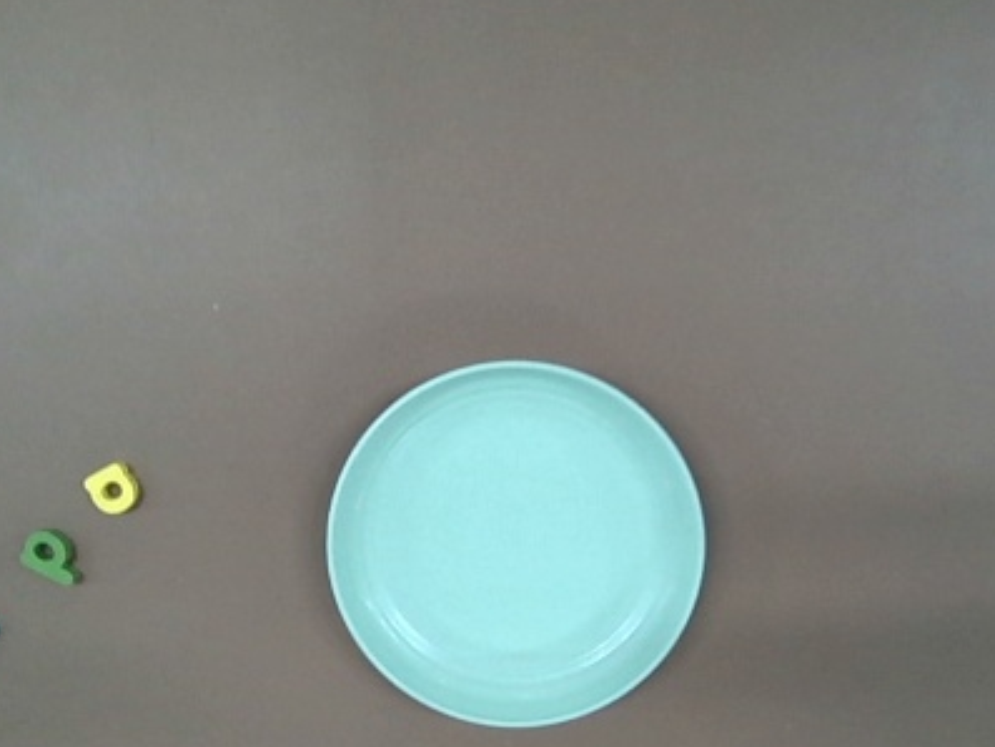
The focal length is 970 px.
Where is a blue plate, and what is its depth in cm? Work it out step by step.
Position in the image: (515, 520)
Edges: (329, 543), (703, 543)
Apparent span = 703 - 329 = 374 px
True span ≈ 19.7 cm
Distance from the camera = focal length · true span / apparent span = 970 · 19.7 / 374 = 51.1 cm
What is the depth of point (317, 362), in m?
0.52
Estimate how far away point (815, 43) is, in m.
0.48
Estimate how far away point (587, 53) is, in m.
0.49
